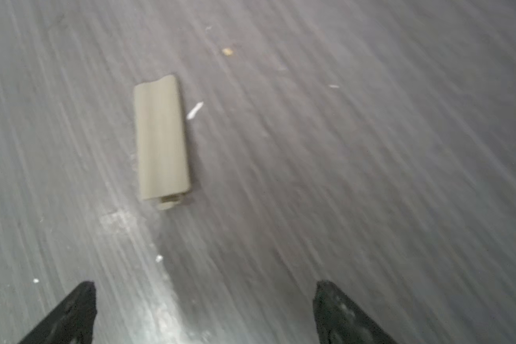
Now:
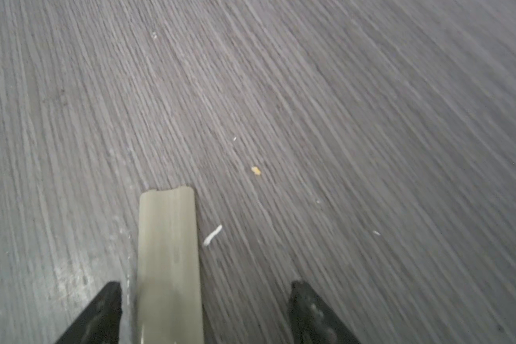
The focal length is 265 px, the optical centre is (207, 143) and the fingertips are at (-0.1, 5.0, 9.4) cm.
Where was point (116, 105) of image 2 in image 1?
[107, 18]
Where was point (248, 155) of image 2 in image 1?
[220, 40]
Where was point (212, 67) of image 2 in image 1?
out of view
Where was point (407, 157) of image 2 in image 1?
[367, 14]
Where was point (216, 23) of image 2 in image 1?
out of view
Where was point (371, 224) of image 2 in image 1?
[329, 79]
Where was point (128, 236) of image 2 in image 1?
[128, 122]
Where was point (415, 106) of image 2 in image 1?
out of view
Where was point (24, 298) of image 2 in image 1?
[60, 176]
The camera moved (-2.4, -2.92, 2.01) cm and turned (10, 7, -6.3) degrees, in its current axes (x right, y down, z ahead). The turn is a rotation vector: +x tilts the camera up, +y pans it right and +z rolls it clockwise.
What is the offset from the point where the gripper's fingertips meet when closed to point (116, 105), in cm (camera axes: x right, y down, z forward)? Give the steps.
Same point in image 1: (107, 18)
Lens distortion: small, but non-square pixels can throw off triangulation
Estimated depth ≈ 13.5 cm
Right of the camera = (x − centre x) × depth ÷ focal length = (116 − 207) × 13.5 ÷ 265 = -4.6 cm
Down from the camera = (y − centre y) × depth ÷ focal length = (105 − 143) × 13.5 ÷ 265 = -1.9 cm
From the fingertips = (right, down, depth) − fingertips = (-4.6, -1.9, 13.5) − (-0.1, 5.0, 9.4) = (-4.5, -6.9, 4.1) cm
Between the fingers? no
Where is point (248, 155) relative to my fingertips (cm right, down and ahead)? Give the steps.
Same point in image 1: (220, 40)
Lens distortion: small, but non-square pixels can throw off triangulation
Estimated depth ≈ 11.8 cm
Right of the camera = (x − centre x) × depth ÷ focal length = (248 − 207) × 11.8 ÷ 265 = 1.8 cm
Down from the camera = (y − centre y) × depth ÷ focal length = (155 − 143) × 11.8 ÷ 265 = 0.5 cm
From the fingertips = (right, down, depth) − fingertips = (1.8, 0.5, 11.8) − (-0.1, 5.0, 9.4) = (1.9, -4.5, 2.4) cm
Between the fingers? no
